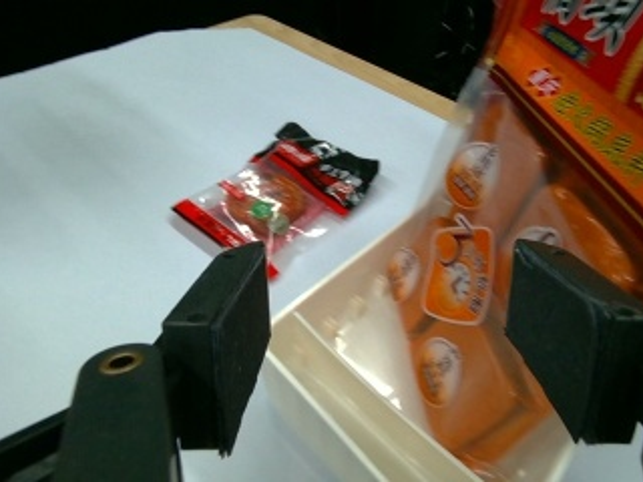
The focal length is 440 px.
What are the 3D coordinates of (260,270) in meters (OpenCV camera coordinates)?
(-0.012, 0.006, 0.092)

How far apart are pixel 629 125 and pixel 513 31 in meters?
0.099

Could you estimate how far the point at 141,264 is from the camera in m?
0.338

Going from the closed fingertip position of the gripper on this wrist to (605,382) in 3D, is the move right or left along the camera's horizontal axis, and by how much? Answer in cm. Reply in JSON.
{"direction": "right", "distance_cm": 2.9}

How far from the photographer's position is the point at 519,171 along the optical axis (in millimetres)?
193

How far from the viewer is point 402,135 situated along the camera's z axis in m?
0.455

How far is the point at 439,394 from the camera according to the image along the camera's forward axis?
8.60 inches

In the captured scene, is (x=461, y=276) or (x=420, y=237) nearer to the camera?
(x=461, y=276)

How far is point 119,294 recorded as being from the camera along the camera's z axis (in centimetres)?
31.9

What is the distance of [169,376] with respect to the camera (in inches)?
2.74

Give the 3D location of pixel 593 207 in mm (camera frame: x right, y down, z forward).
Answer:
(100, -12, 153)

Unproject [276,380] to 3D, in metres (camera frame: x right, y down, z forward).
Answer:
(-0.020, 0.065, 0.204)

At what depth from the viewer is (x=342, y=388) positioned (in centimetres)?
22.5

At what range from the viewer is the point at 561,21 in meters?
0.188

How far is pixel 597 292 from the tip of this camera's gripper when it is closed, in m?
0.050

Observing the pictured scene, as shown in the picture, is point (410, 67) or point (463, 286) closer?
point (463, 286)

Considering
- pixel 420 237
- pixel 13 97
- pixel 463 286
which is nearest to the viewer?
pixel 463 286

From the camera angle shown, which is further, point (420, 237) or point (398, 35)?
point (398, 35)

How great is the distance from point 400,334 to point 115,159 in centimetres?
31.5

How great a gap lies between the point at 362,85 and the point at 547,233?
0.406 meters

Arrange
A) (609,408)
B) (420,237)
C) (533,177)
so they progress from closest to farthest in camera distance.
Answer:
(609,408) → (533,177) → (420,237)

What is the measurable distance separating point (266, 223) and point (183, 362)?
277mm

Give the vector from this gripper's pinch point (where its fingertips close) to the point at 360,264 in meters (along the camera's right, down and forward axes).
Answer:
(0.008, 0.008, 0.166)

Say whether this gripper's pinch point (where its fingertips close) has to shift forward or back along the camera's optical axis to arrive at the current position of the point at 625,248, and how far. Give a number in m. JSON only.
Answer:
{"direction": "forward", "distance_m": 0.027}

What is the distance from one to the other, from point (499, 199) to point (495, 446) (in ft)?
0.373

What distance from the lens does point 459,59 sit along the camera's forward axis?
70.22 inches

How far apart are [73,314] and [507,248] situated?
28.1 centimetres
